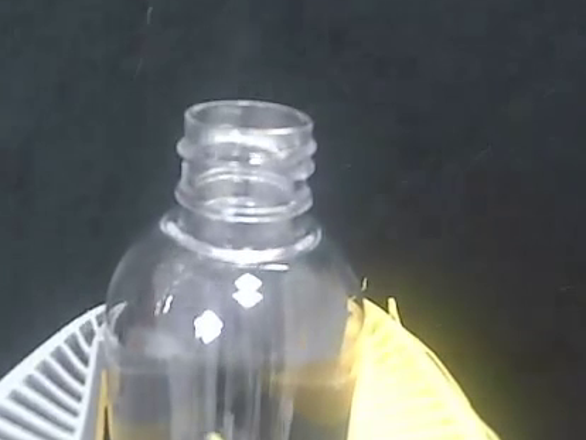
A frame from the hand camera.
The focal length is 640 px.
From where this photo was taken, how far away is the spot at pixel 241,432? Estimated at 4.0 inches.
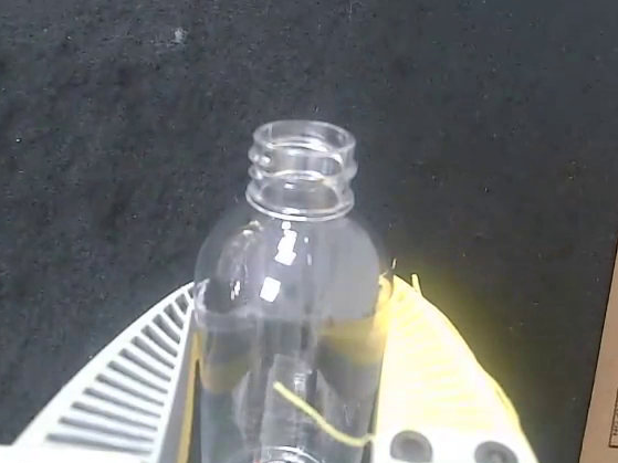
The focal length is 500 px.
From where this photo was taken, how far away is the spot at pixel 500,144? Estimated at 9.7 inches.
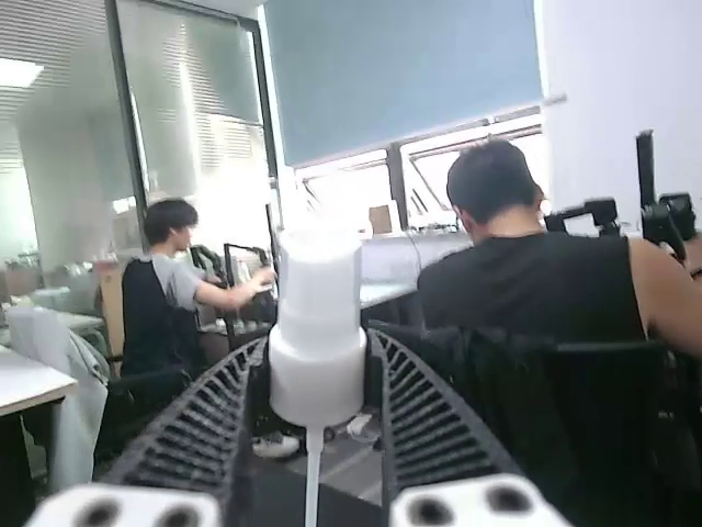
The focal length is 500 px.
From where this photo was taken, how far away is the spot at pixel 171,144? Estimated at 122.0 inches.
